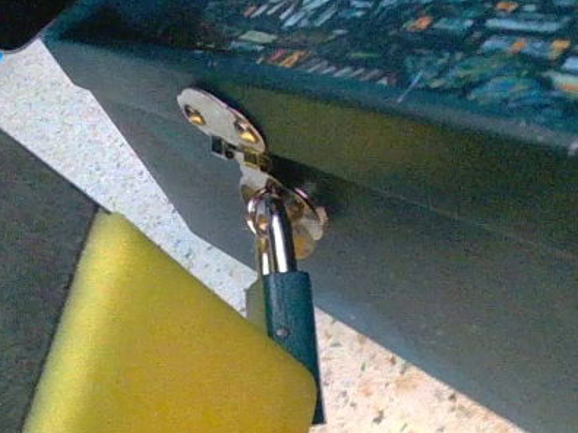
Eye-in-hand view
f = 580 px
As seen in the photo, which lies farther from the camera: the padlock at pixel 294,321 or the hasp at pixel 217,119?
hasp

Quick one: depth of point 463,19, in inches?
3.2

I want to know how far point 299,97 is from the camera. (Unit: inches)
3.4

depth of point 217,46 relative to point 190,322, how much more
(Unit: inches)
1.8

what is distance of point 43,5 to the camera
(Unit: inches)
4.7

